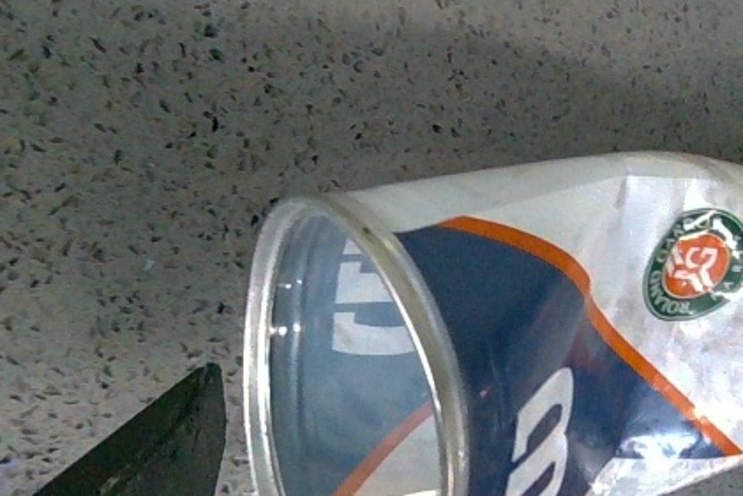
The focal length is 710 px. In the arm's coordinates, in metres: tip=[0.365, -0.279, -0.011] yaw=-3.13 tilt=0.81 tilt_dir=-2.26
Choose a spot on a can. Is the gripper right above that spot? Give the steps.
Can: pixel (435, 366)
Where the gripper would land: (494, 392)
Error right in the picture ≈ -0.011 m
Error up in the picture ≈ 0.004 m
Picture right, in the arm's axes = (cos(yaw), sin(yaw)) = (cos(-3.13), sin(-3.13)) = (-1.000, -0.012)
Picture up, in the arm's axes = (-sin(yaw), cos(yaw)) = (0.012, -1.000)
Move = error right × picture right + error up × picture up = -0.011 × (-1.000, -0.012) + 0.004 × (0.012, -1.000) = (0.011, -0.004) m
Target = tip + move = (0.365, -0.279) + (0.011, -0.004) = (0.376, -0.283) m
Length of the move = √(0.011² + (-0.004)²) = 0.012 m
Lined up (within 0.02 m)? 0.012 < 0.02, so yes
